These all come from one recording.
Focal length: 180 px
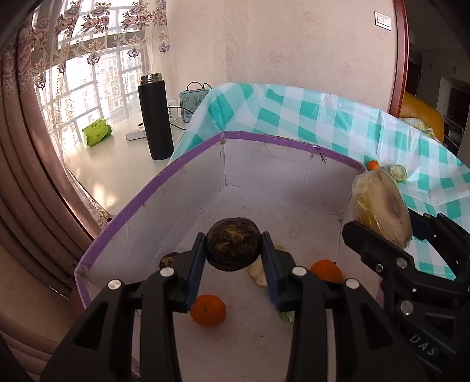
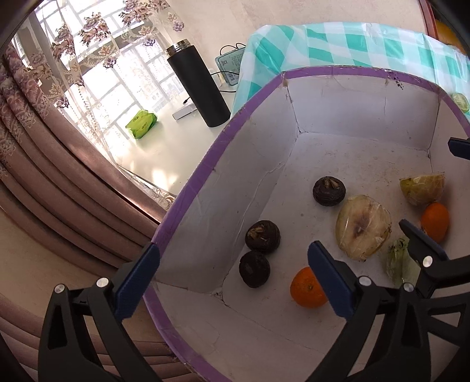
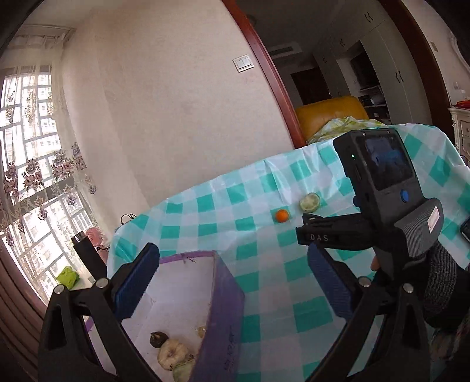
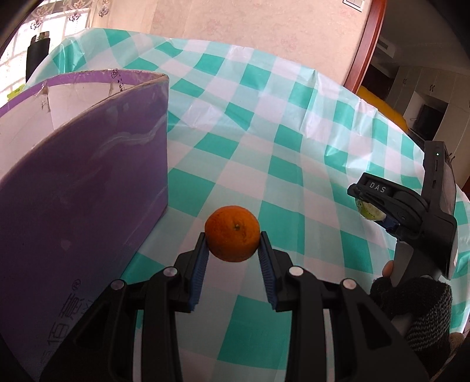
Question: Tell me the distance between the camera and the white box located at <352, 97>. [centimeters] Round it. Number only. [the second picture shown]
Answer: 19

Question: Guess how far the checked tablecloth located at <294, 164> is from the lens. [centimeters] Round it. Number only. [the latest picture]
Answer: 29

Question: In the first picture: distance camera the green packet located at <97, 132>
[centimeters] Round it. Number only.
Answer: 56

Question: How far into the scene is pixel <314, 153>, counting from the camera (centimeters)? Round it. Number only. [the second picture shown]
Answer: 25

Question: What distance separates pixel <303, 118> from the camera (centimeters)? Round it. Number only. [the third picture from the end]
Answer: 26

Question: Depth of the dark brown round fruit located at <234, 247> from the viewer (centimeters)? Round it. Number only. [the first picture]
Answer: 10

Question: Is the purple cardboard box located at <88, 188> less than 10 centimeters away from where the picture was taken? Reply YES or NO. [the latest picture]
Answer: YES.

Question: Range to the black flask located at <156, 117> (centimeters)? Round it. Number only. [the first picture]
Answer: 36

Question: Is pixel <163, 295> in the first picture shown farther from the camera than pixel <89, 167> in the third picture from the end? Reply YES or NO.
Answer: NO.

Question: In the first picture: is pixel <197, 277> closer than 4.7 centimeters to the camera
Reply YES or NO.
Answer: NO.

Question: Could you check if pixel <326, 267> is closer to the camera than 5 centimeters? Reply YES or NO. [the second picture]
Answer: NO.

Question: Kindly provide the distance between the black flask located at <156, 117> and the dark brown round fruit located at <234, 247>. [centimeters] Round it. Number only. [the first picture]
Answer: 38

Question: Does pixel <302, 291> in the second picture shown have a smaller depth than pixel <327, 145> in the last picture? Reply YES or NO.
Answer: YES.

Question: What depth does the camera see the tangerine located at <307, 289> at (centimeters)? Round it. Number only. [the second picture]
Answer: 13

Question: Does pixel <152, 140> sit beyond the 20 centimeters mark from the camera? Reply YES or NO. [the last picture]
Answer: NO.

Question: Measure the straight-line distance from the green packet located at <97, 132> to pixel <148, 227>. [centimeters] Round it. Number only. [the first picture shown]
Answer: 66

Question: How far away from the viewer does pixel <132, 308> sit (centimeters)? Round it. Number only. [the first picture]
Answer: 6

